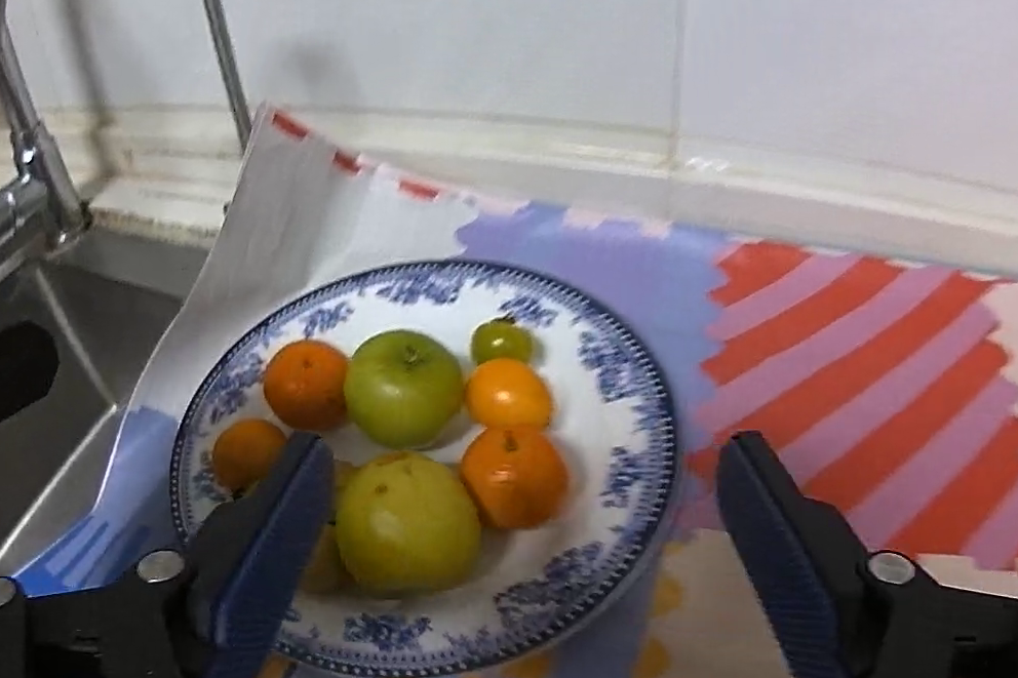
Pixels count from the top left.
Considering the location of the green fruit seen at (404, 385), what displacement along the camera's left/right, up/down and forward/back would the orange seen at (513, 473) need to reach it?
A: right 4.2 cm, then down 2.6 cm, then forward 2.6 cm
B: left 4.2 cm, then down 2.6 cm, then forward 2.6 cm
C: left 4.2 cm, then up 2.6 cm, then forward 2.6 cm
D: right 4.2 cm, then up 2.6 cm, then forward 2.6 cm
C
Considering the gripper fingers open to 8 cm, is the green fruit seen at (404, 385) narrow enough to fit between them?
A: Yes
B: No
A
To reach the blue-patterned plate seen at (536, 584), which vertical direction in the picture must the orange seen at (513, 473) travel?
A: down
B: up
A
